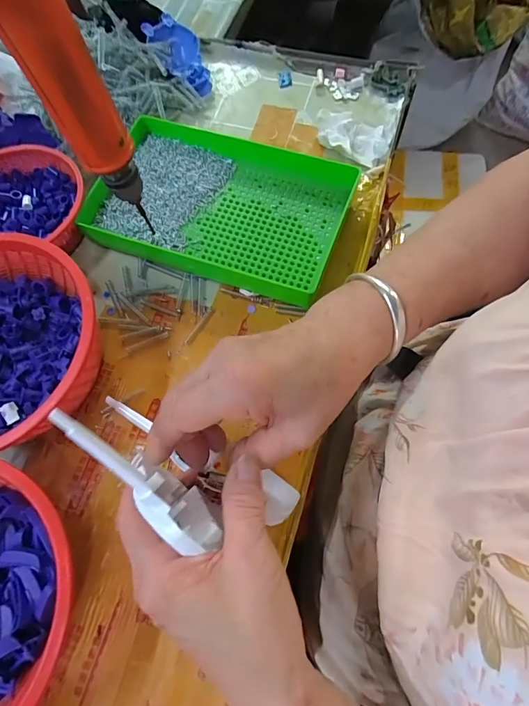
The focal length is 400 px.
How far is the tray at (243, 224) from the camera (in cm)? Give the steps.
Edges: (95, 182), (330, 255)
Actual span: about 23.9 cm
Span in the image = sqrt((330 - 95)^2 + (255 - 182)^2) = 246 px
Depth = focal length * actual span / span in the image = 400 * 23.9 / 246 = 38.9 cm
